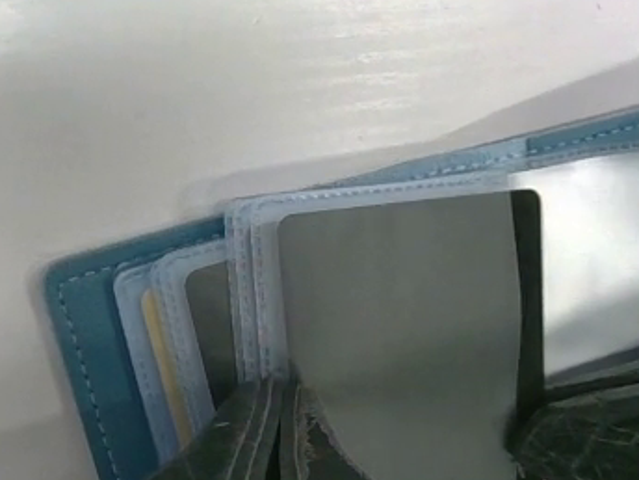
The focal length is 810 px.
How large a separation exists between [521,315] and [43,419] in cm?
9.7

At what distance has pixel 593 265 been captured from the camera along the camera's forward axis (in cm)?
17.7

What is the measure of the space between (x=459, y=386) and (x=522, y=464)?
0.073 feet

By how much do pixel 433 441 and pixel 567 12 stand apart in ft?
0.324

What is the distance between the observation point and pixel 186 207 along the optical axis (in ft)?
0.489

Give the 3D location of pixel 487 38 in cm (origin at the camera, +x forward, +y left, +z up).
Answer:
(17.5, -3.5, 4.2)

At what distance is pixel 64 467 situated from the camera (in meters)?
0.145

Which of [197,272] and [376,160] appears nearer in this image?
[197,272]

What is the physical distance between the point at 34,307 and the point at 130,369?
0.020 m

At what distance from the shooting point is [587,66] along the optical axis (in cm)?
18.9

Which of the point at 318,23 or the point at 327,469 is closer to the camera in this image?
the point at 327,469

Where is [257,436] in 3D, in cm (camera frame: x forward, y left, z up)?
(11.0, 0.9, -2.7)

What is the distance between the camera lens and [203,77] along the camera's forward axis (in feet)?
0.483

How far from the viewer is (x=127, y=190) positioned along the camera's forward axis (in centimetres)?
14.3

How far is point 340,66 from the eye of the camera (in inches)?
6.27

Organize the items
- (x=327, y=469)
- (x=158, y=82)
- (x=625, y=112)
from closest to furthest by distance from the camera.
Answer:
(x=327, y=469) < (x=158, y=82) < (x=625, y=112)

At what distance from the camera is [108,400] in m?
0.145

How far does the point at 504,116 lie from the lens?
0.179 meters

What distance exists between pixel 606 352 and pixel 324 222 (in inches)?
2.98

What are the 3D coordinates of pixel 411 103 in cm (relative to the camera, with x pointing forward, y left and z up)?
(16.8, -1.9, 2.8)

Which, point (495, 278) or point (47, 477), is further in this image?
point (495, 278)

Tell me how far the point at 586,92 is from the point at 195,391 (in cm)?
11.2

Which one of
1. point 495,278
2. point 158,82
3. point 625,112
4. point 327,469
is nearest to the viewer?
point 327,469
